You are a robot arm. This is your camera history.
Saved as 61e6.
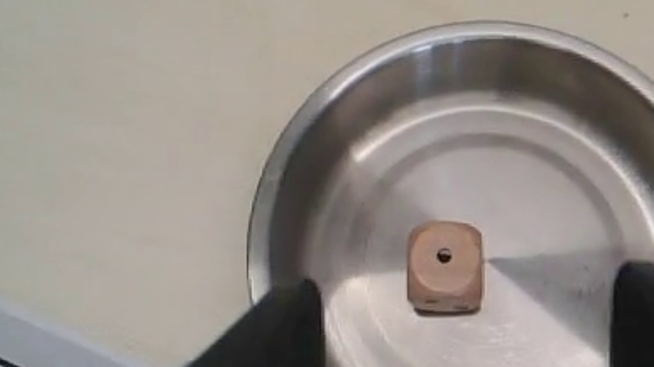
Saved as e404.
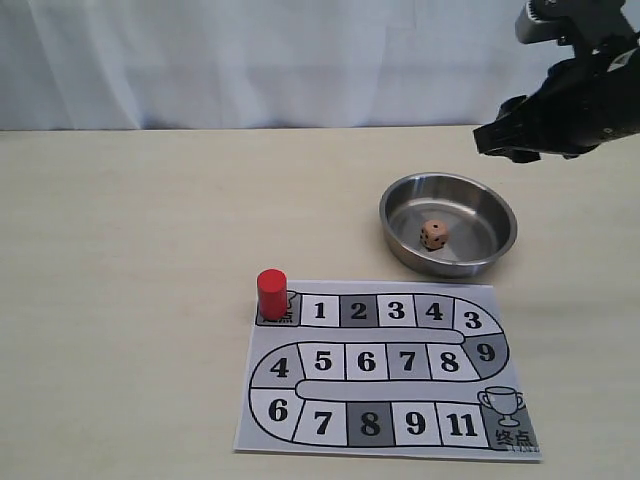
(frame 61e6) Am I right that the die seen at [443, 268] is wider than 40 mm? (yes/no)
No
